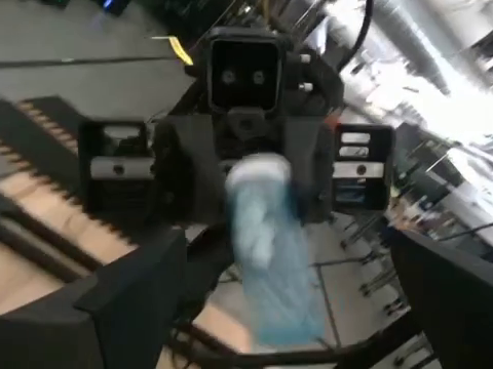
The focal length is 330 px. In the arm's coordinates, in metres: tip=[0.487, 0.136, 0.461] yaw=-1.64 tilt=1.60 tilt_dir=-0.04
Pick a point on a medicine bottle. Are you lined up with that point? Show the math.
Medicine bottle: pixel (269, 260)
Spot straight below the gripper: (253, 283)
Offset right in the image ≈ 0.002 m
Offset up in the image ≈ 0.009 m
Image right, in the arm's axes = (cos(yaw), sin(yaw)) = (cos(-1.64), sin(-1.64)) = (-0.069, -0.998)
Image up, in the arm's axes = (-sin(yaw), cos(yaw)) = (0.998, -0.069)
Move = offset right × image right + offset up × image up = 0.002 × (-0.069, -0.998) + 0.009 × (0.998, -0.069) = (0.009, -0.003) m
New position = tip + move = (0.487, 0.136) + (0.009, -0.003) = (0.496, 0.133) m
Length of the move = √(0.009² + (-0.003)²) = 0.009 m
Lined up (within 0.02 m)? 0.009 < 0.02, so yes
